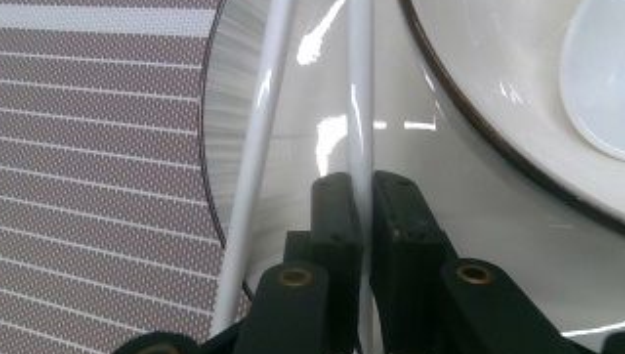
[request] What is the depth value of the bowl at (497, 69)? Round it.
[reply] That's 11 centimetres.
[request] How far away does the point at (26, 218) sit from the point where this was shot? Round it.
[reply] Roughly 18 centimetres from the viewpoint.
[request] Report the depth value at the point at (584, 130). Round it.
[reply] Depth: 10 centimetres.
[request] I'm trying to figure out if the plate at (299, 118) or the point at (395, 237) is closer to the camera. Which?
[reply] That's the point at (395, 237).
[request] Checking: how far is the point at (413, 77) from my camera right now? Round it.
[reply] Roughly 13 centimetres.
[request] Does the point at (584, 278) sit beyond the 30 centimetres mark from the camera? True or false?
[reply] False
